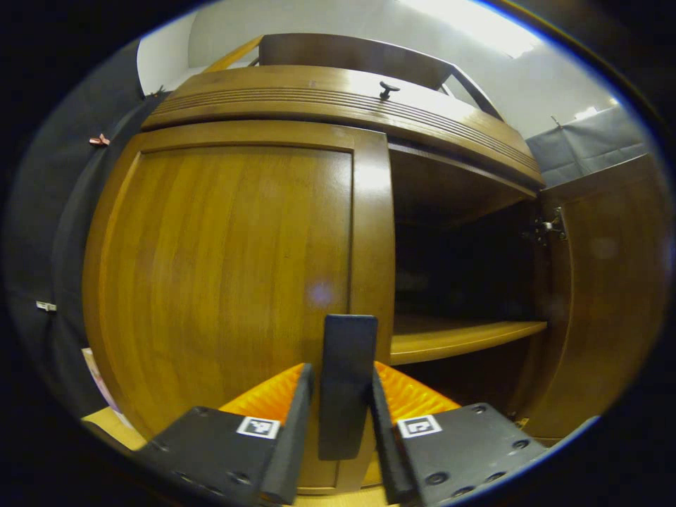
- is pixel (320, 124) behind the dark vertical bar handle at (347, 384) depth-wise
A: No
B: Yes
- B
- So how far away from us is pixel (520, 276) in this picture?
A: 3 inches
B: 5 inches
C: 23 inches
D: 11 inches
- D
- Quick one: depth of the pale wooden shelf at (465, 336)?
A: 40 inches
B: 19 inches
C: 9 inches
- C
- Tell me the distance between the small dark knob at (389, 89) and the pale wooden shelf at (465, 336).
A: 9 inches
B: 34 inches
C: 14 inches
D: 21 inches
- C
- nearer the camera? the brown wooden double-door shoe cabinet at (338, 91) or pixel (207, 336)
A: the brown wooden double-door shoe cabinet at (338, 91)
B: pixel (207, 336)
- B
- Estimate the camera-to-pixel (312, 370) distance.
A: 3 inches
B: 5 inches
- B
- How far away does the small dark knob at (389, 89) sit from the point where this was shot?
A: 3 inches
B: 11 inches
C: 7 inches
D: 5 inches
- C
